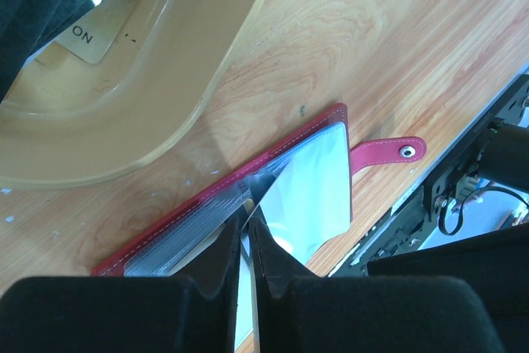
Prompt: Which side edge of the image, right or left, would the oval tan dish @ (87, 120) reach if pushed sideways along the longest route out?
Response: right

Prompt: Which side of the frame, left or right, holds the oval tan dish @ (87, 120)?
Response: left

